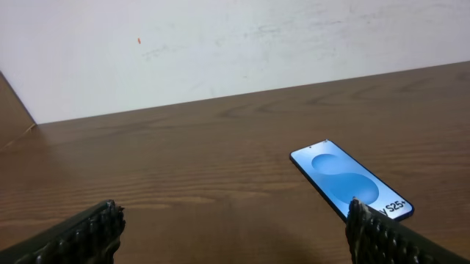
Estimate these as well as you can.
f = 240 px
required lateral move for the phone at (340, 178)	right
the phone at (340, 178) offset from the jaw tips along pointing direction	182 mm
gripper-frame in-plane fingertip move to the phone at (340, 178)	135 mm right; 119 mm down
